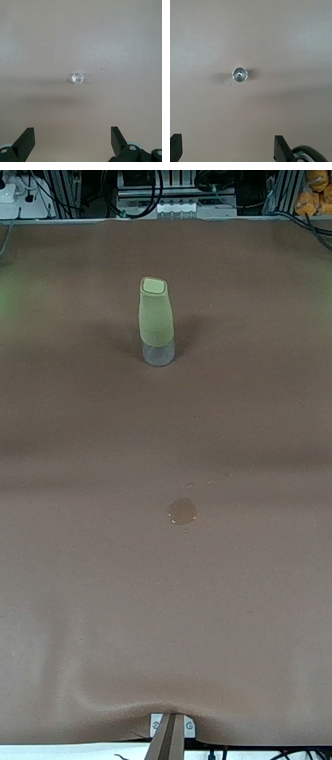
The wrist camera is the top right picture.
The axial distance from the jaws to the small shiny steel hourglass jigger near column 240, row 75 is 36 cm.
The up/down move of the end effector in its own frame that lines it up with the small shiny steel hourglass jigger near column 240, row 75 is 6 cm up.
The small shiny steel hourglass jigger near column 240, row 75 is positioned to the gripper's right.
